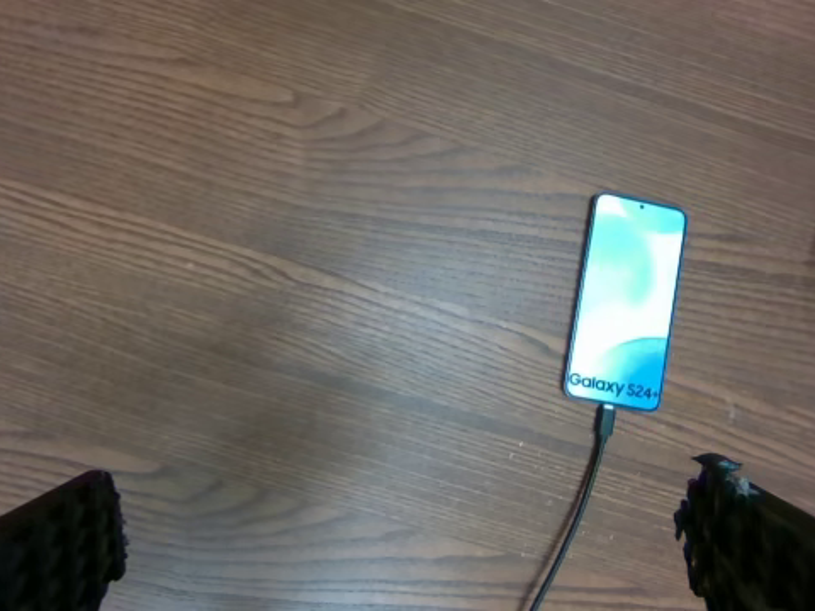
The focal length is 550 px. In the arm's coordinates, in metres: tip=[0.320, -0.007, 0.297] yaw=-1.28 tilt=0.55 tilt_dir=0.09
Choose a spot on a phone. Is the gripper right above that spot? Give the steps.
Phone: pixel (617, 358)
Going straight down, the gripper lands at: (332, 387)
Gap right in the image ≈ 0.210 m
Gap up in the image ≈ 0.023 m
Image right, in the arm's axes = (cos(yaw), sin(yaw)) = (cos(-1.28), sin(-1.28)) = (0.287, -0.958)
Image up, in the arm's axes = (-sin(yaw), cos(yaw)) = (0.958, 0.287)
Move = gap right × image right + gap up × image up = 0.210 × (0.287, -0.958) + 0.023 × (0.958, 0.287) = (0.082, -0.195) m
Goal = tip + move = (0.320, -0.007) + (0.082, -0.195) = (0.402, -0.202) m
Distance to move = √(0.082² + (-0.195)²) = 0.212 m
Lined up (within 0.02 m)? 0.212 ≥ 0.02, so no
